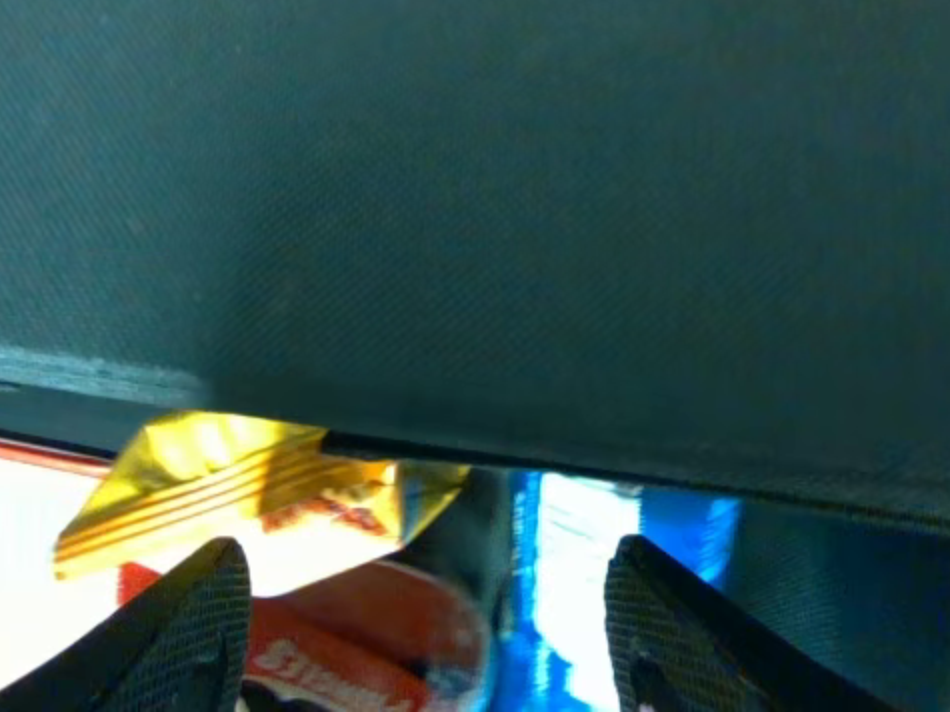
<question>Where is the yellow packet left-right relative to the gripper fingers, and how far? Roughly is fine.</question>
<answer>34 millimetres left.</answer>
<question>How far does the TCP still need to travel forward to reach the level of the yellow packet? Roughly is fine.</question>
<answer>Around 19 millimetres.</answer>
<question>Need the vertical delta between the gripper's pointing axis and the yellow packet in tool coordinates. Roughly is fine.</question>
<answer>6 millimetres up.</answer>
